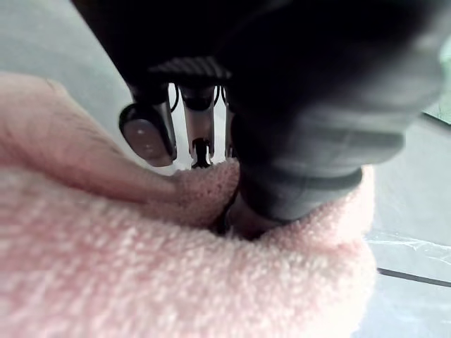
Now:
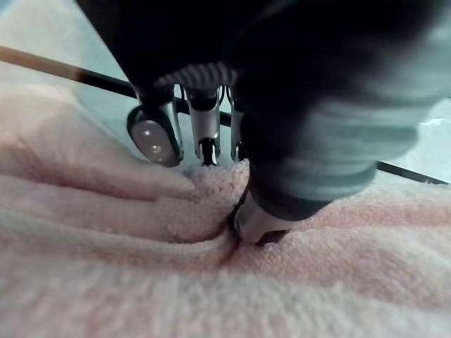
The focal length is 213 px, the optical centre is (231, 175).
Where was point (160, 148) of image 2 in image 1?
moved
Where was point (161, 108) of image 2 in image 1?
on the gripper
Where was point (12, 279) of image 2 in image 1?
out of view
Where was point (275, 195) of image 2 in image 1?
on the gripper
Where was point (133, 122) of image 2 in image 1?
on the gripper
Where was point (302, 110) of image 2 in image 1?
on the gripper
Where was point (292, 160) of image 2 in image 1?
on the gripper
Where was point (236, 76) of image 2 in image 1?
on the gripper
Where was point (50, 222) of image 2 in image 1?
out of view
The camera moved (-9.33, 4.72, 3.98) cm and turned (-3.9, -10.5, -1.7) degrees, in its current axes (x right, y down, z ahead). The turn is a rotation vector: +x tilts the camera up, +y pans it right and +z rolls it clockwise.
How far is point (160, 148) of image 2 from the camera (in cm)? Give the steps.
Match in image 1: it moved, so can't triangulate
Depth ≈ 11.2 cm
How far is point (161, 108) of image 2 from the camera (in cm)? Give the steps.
Match in image 1: it moves with the camera, so can't triangulate
Depth ≈ 9.7 cm
